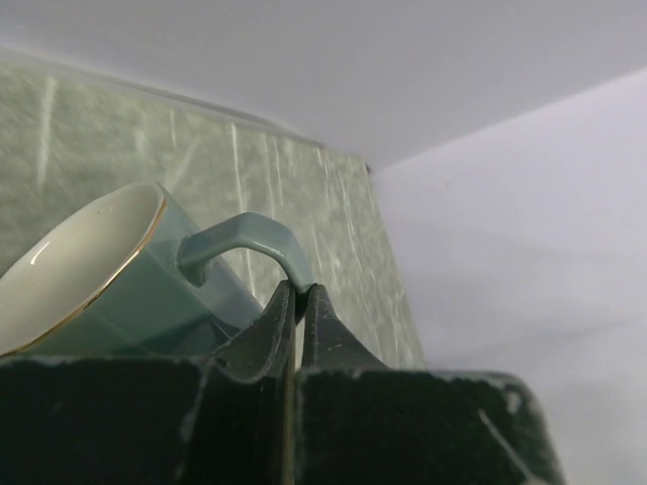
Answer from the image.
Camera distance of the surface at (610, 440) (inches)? 22.3 in
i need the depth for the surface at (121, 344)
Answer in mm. 127 mm
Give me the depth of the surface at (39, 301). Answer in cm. 14.6 cm
